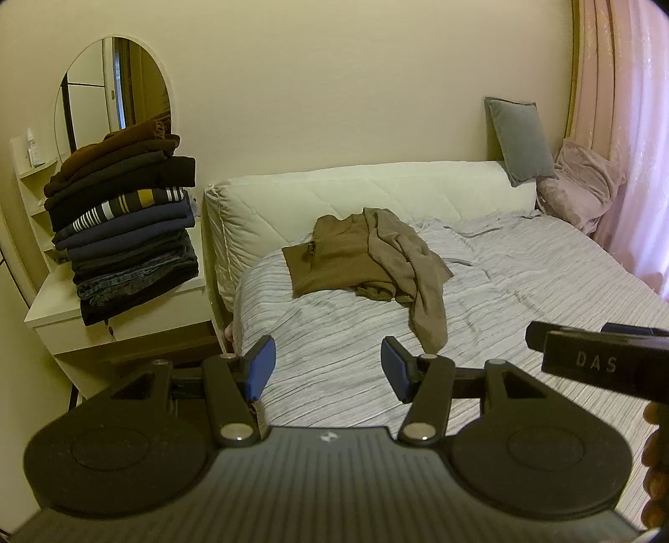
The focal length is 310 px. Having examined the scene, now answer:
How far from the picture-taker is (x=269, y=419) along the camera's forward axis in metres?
0.52

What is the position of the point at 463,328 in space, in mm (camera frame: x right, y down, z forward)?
(320, 134, 704)

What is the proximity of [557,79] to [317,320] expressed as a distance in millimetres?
2035

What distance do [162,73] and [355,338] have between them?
920 mm

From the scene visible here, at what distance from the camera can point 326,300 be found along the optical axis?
718mm

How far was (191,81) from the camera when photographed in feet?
2.39

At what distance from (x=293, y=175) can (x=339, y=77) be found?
385 millimetres

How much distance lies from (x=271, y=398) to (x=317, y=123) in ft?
2.79

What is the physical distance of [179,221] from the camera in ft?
2.10

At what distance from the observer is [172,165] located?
57.4cm

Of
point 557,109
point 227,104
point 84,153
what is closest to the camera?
point 84,153

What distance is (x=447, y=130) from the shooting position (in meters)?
1.17

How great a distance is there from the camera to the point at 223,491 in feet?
0.14

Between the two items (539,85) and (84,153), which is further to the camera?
(539,85)

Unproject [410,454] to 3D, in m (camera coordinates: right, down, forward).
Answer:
(0.016, 0.037, 0.054)

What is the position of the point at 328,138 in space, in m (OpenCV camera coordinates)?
(-0.016, -0.467, 0.997)

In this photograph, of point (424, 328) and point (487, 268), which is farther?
point (487, 268)

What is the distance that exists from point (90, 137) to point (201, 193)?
1.54m

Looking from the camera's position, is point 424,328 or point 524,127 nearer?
point 424,328

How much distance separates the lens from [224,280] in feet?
3.37

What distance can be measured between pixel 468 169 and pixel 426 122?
262mm

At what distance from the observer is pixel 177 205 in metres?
0.62

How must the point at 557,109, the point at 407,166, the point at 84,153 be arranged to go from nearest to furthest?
the point at 84,153 < the point at 407,166 < the point at 557,109
